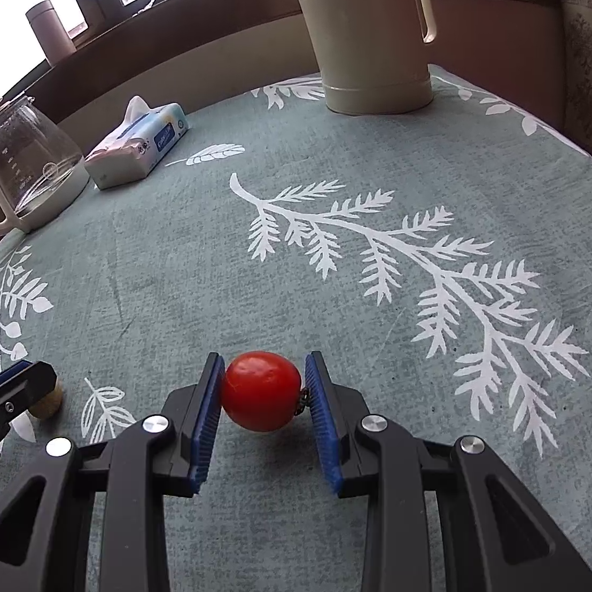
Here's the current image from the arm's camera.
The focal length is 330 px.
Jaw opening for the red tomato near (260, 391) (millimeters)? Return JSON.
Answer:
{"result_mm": 26}
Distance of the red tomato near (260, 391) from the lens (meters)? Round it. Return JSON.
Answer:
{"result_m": 0.10}
